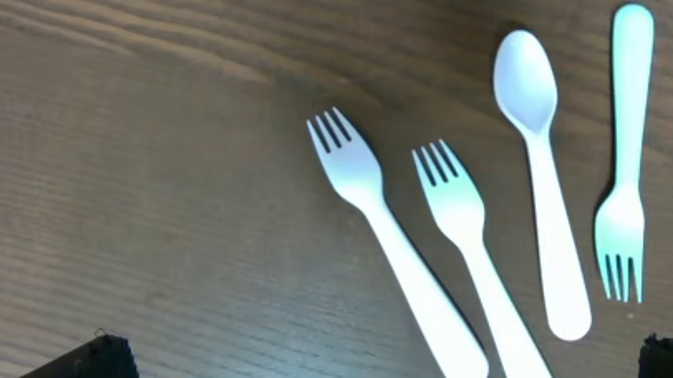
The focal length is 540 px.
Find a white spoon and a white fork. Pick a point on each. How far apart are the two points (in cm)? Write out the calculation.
White spoon: at (527, 92), depth ~ 28.6 cm
White fork: at (619, 218), depth ~ 27.9 cm
Gap in the image plane ~ 8.1 cm
Depth gap = 28.6 - 27.9 = 0.7 cm
Distance = sqrt(gap in the image plane**2 + depth gap**2) = sqrt(8.1**2 + 0.7**2) = 8.1 cm
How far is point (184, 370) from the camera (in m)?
0.267
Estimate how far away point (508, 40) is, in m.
0.287
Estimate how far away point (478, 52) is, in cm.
29.5
